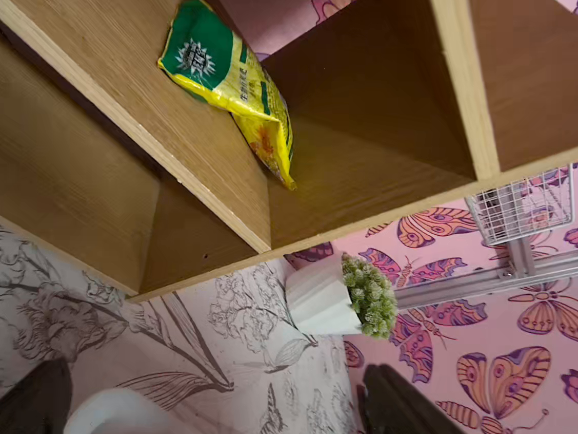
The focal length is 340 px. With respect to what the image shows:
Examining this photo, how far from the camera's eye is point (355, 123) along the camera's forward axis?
0.963 ft

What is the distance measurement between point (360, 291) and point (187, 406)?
13.29 inches

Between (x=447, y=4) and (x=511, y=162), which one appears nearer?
(x=447, y=4)

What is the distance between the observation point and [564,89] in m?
0.23

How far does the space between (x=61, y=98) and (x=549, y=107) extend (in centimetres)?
38.3

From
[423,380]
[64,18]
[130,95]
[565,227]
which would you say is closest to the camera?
[64,18]

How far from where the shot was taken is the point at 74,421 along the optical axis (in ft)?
0.54

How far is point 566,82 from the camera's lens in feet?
0.77

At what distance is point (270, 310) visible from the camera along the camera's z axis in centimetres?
61.1

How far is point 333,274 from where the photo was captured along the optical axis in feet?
2.11

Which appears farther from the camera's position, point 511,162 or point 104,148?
point 104,148

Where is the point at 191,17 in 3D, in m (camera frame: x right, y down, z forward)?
(-0.074, -0.142, 0.243)

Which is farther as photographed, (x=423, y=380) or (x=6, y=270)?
(x=423, y=380)

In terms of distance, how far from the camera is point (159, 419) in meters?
0.22

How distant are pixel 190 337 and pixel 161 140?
284mm

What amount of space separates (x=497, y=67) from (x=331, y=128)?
0.12 m

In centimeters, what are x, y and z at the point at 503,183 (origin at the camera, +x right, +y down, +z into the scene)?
(11.9, -1.9, 22.7)

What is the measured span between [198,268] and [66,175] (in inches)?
5.79

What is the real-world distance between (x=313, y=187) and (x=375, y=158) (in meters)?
0.05

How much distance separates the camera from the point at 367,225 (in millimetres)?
255

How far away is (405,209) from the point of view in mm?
244

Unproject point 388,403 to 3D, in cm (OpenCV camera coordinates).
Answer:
(2.1, 3.9, 8.8)

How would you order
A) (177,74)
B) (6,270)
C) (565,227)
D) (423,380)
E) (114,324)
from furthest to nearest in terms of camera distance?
1. (423,380)
2. (565,227)
3. (114,324)
4. (6,270)
5. (177,74)
